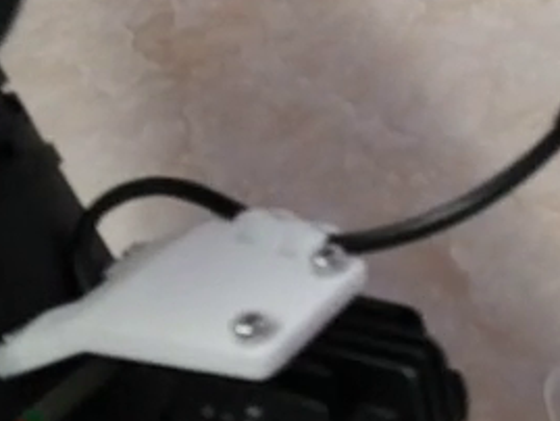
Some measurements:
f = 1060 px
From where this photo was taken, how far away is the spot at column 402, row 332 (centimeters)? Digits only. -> 18.9
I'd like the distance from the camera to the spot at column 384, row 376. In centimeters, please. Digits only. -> 18.2
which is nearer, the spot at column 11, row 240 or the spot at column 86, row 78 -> spot at column 11, row 240
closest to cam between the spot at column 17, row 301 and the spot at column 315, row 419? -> spot at column 315, row 419
